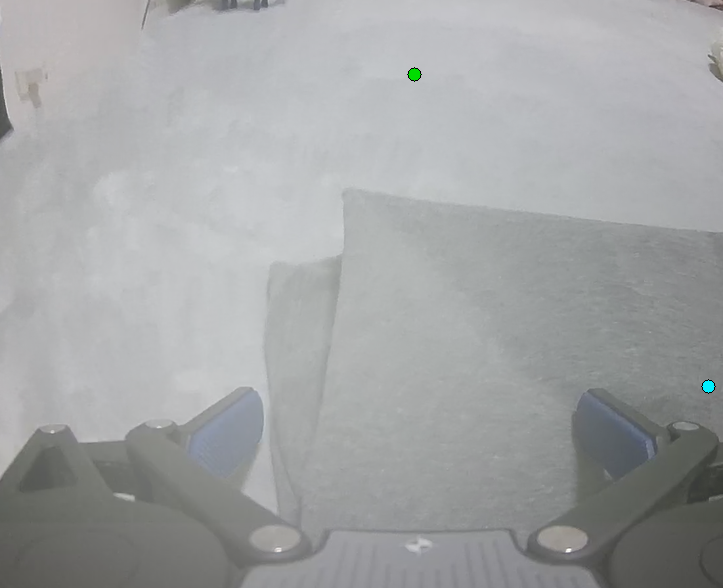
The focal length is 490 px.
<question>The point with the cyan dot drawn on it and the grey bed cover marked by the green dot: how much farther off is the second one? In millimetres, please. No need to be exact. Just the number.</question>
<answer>254</answer>
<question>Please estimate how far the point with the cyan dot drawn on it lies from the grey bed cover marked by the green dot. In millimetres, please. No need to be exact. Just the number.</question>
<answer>343</answer>
